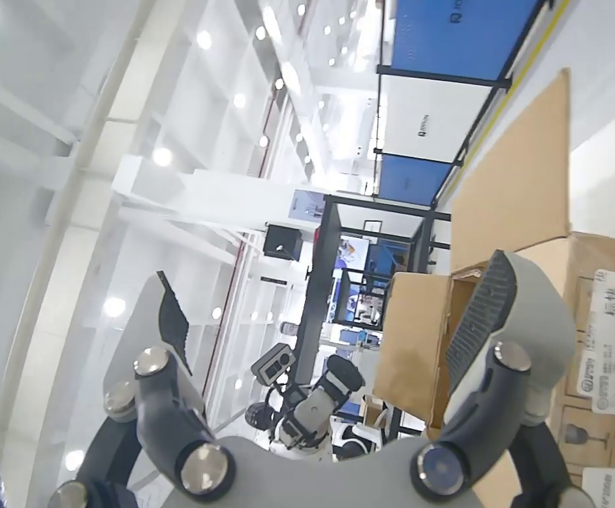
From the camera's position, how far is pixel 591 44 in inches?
51.44

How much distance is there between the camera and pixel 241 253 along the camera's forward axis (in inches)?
240.07

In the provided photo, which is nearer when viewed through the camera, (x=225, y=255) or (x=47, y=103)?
(x=47, y=103)

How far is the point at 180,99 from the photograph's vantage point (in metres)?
4.32

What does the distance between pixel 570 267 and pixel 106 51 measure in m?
4.91

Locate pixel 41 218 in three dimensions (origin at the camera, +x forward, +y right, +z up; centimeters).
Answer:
(377.8, -302.3, 41.0)

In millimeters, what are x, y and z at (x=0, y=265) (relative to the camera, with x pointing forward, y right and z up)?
(3450, -3180, -119)

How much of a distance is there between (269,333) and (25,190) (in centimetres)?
420.4

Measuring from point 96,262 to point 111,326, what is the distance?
0.94 m

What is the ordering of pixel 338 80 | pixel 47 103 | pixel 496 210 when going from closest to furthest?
1. pixel 496 210
2. pixel 47 103
3. pixel 338 80

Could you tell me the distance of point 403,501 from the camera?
58 mm

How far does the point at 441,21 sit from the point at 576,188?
2.35m

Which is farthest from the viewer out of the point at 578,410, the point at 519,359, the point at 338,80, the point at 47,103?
the point at 338,80

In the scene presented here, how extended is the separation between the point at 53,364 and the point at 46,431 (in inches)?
26.02

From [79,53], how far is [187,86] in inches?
50.70

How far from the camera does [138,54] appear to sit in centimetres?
372.0

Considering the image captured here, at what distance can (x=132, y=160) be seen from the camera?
3.75m

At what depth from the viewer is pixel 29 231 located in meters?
3.69

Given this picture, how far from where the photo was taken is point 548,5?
1.76m

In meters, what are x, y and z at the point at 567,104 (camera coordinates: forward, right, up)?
(0.188, 0.181, 0.103)

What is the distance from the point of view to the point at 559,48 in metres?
1.63

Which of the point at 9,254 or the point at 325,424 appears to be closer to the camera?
the point at 325,424

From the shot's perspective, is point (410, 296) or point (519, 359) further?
point (410, 296)
